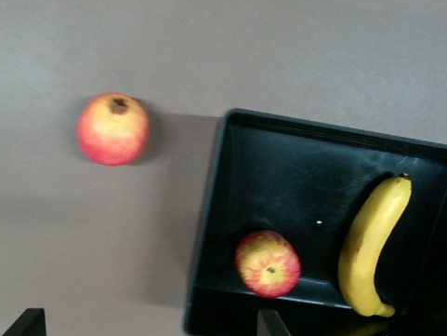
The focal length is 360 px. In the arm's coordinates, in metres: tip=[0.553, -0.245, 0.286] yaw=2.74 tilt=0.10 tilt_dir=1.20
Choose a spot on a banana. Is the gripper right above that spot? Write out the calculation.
Banana: at (371, 245)
Going straight down, the gripper lands at: (165, 198)
Offset right in the image: about 0.245 m
Offset up in the image: about -0.052 m
Image right, in the arm's axes = (cos(yaw), sin(yaw)) = (cos(2.74), sin(2.74)) = (-0.920, 0.391)
Image up, in the arm's axes = (-sin(yaw), cos(yaw)) = (-0.391, -0.920)
Move = offset right * image right + offset up * image up = 0.245 * (-0.920, 0.391) + (-0.052) * (-0.391, -0.920) = (-0.205, 0.144) m
New position = tip + move = (0.553, -0.245) + (-0.205, 0.144) = (0.348, -0.101) m
Length of the move = sqrt((-0.205)^2 + 0.144^2) = 0.251 m
Lined up (within 0.02 m)? 0.251 >= 0.02, so no
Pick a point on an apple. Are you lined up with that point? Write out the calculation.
Apple: at (268, 263)
Going straight down, the gripper lands at: (165, 198)
Offset right in the image: about 0.116 m
Offset up in the image: about -0.064 m
Image right, in the arm's axes = (cos(yaw), sin(yaw)) = (cos(2.74), sin(2.74)) = (-0.920, 0.391)
Image up, in the arm's axes = (-sin(yaw), cos(yaw)) = (-0.391, -0.920)
Move = offset right * image right + offset up * image up = 0.116 * (-0.920, 0.391) + (-0.064) * (-0.391, -0.920) = (-0.082, 0.104) m
New position = tip + move = (0.553, -0.245) + (-0.082, 0.104) = (0.471, -0.141) m
Length of the move = sqrt((-0.082)^2 + 0.104^2) = 0.132 m
Lined up (within 0.02 m)? 0.132 >= 0.02, so no
